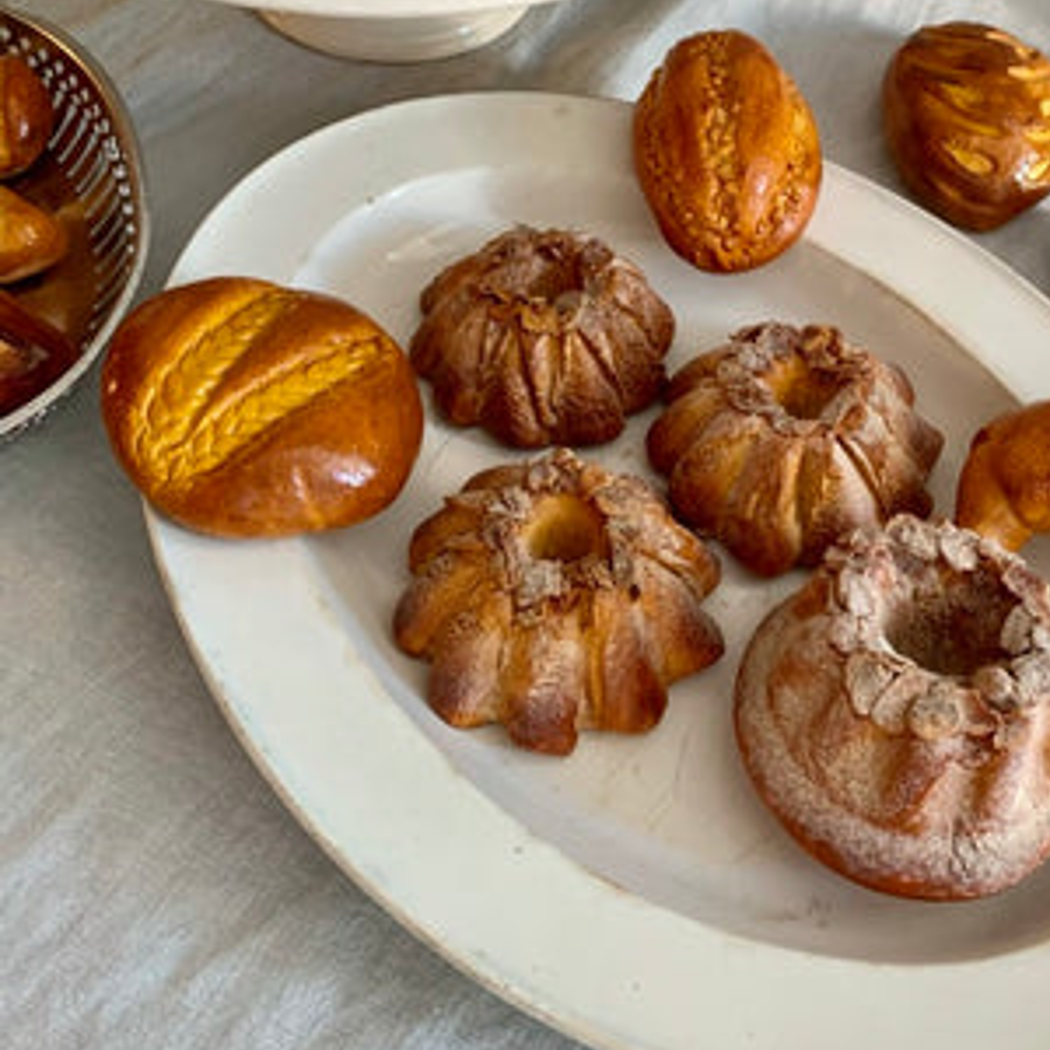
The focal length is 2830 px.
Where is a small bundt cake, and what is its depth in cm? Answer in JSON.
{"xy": [918, 715], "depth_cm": 76.0}
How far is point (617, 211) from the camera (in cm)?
97.4
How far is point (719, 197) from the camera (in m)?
0.928
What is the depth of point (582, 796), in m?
0.805
